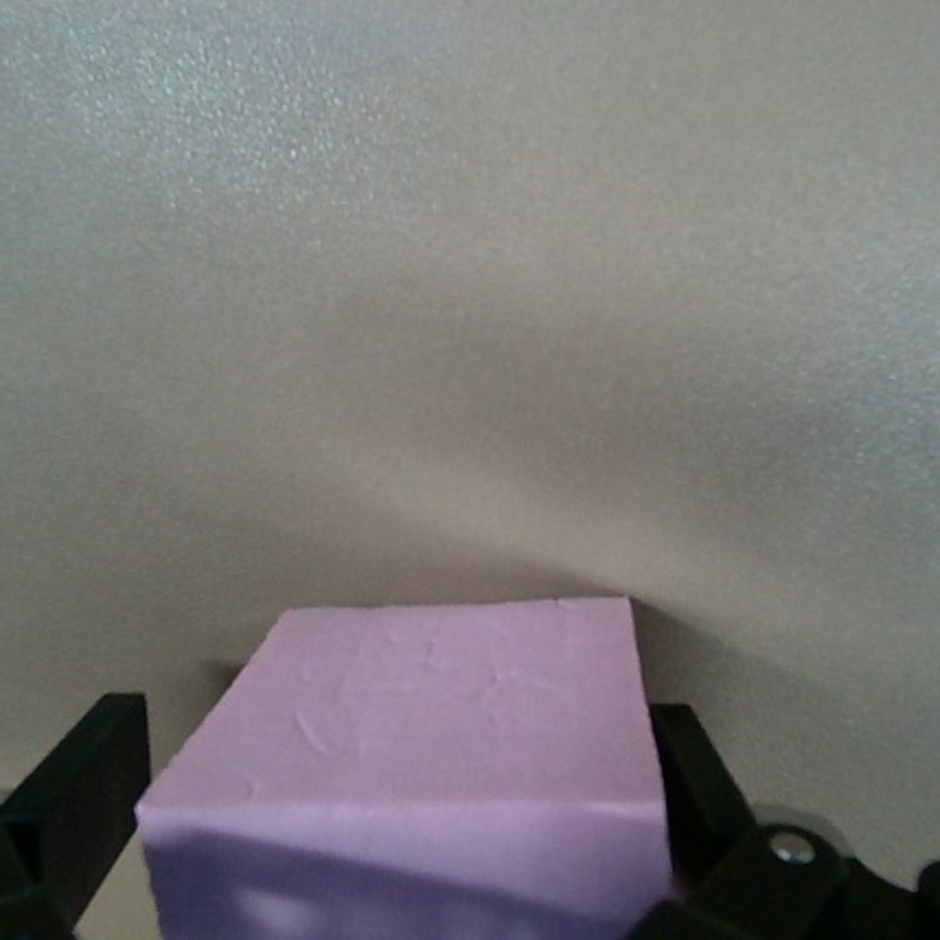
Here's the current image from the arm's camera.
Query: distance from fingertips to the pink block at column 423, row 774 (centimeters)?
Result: 6.0
